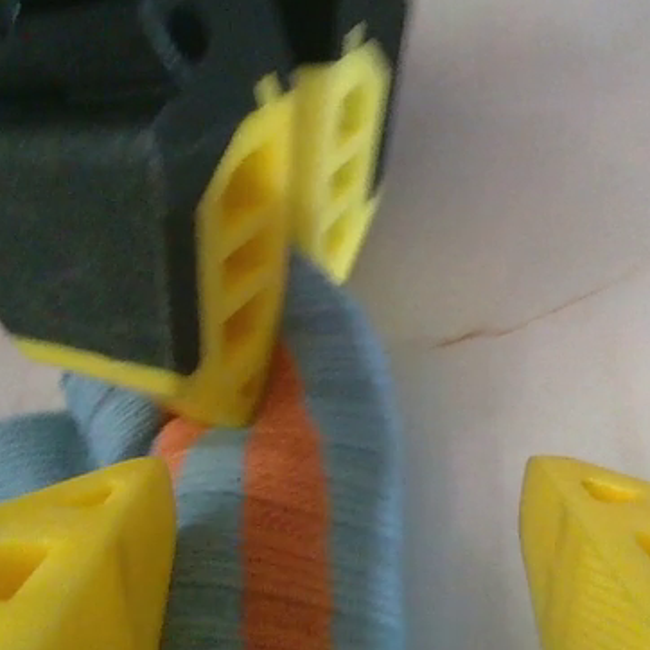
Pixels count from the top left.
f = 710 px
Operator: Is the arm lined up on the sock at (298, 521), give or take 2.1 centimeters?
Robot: yes
